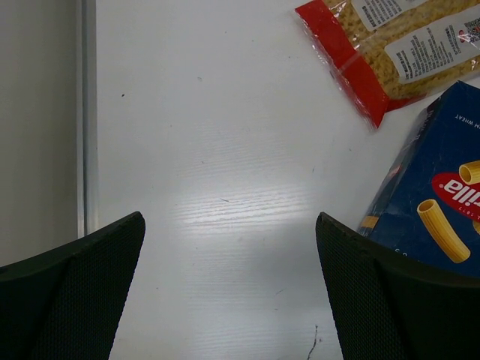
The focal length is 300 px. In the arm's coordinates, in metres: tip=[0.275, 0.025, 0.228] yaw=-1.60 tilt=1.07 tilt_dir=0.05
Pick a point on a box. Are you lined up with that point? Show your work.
Box: pixel (424, 213)
Spot straight below the gripper: (261, 227)
Error right in the picture ≈ 0.156 m
Error up in the picture ≈ 0.011 m
Picture right, in the arm's axes = (cos(yaw), sin(yaw)) = (cos(-1.60), sin(-1.60)) = (-0.029, -1.000)
Picture up, in the arm's axes = (-sin(yaw), cos(yaw)) = (1.000, -0.029)
Move = error right × picture right + error up × picture up = 0.156 × (-0.029, -1.000) + 0.011 × (1.000, -0.029) = (0.006, -0.156) m
Target = tip + move = (0.275, 0.025) + (0.006, -0.156) = (0.281, -0.131) m
Distance to move = √(0.006² + (-0.156)²) = 0.156 m
Lined up (within 0.02 m)? 0.156 ≥ 0.02, so no
